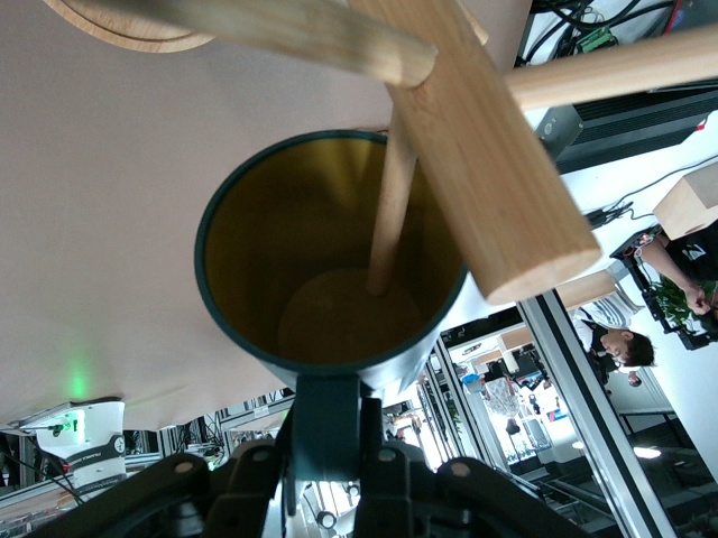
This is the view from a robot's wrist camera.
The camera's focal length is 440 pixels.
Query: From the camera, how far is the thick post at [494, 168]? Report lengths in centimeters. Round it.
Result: 8 cm
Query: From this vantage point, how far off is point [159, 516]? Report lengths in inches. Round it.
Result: 4 in
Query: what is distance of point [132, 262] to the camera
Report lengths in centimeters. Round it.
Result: 57 cm
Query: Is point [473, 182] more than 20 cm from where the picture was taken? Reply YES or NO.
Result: NO
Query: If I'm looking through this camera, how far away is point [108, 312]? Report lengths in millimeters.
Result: 672 mm
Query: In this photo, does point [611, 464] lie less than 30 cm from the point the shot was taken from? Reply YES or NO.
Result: NO
